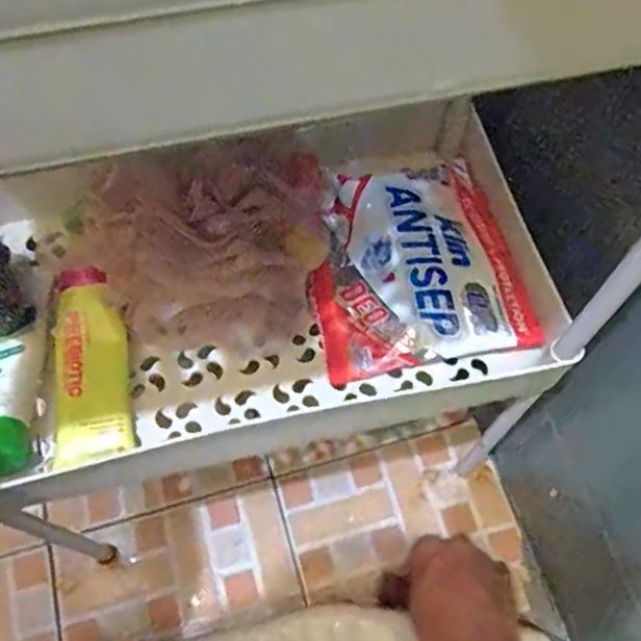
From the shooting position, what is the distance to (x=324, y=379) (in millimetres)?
395

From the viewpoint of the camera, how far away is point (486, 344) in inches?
15.17

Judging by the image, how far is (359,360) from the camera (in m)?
0.390

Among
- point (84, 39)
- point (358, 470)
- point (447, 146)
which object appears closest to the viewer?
point (84, 39)

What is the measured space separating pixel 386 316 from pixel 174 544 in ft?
1.049

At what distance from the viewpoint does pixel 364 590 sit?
58.0cm

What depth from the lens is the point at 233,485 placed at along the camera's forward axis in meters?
0.600

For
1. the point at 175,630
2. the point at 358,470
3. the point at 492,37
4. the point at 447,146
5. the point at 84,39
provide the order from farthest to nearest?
the point at 358,470 > the point at 175,630 > the point at 447,146 > the point at 492,37 > the point at 84,39

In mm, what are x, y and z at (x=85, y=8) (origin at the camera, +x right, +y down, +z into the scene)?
(-39, -51, 107)

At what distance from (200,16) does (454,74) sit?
0.058 m

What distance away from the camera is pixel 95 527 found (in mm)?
585

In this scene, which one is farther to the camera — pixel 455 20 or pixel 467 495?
pixel 467 495

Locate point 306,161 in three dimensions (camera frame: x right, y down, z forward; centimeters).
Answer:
(-0.8, -9.4, 38.6)

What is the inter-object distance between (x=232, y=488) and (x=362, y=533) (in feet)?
0.411

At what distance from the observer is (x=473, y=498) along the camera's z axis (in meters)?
0.590

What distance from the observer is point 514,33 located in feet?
0.451

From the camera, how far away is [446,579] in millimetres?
449

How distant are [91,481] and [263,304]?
0.142 m

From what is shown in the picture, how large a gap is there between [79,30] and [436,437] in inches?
21.57

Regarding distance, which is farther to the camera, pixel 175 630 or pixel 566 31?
pixel 175 630

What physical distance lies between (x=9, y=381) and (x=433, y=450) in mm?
382

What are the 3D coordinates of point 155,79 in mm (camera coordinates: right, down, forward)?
(-31, -46, 124)

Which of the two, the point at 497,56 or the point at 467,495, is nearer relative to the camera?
the point at 497,56
